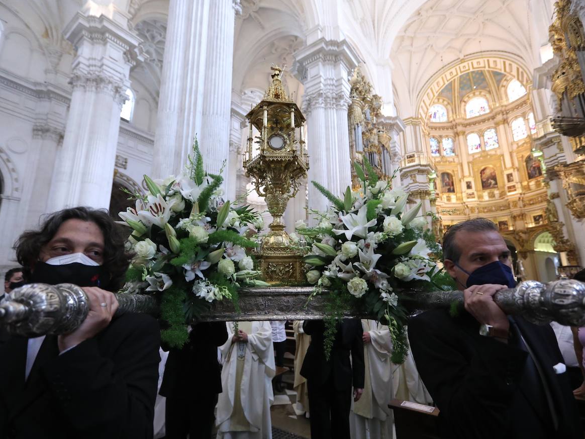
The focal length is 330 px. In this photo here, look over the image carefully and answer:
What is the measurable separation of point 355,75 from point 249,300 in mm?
13649

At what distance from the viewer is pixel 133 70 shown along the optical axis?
668 inches

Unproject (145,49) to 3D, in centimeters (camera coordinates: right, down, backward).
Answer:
(-734, -849, -1638)

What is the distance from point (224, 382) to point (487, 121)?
102 ft

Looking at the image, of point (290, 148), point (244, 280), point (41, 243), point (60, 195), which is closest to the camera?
point (41, 243)

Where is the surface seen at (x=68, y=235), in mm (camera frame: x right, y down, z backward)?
(-916, 64, -1331)

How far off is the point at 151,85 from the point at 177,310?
761 inches

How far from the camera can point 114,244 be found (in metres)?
1.44

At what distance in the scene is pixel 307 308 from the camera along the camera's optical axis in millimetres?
2058

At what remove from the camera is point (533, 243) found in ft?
77.9

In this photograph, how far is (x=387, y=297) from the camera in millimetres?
1908

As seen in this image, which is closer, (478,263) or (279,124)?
(478,263)

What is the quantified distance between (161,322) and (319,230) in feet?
3.73

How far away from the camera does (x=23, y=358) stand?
1.05 metres

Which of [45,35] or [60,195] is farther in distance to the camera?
[45,35]

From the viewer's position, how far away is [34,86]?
12.6 meters

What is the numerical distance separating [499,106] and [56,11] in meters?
29.9

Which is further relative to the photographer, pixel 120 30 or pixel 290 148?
pixel 120 30

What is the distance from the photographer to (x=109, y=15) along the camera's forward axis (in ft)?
30.6

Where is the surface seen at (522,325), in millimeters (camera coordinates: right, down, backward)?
(957, 440, -1424)

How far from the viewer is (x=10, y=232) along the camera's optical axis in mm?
11274

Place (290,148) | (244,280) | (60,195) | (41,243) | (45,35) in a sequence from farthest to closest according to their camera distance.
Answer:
(45,35) > (60,195) > (290,148) > (244,280) > (41,243)

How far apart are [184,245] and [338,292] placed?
0.96 m
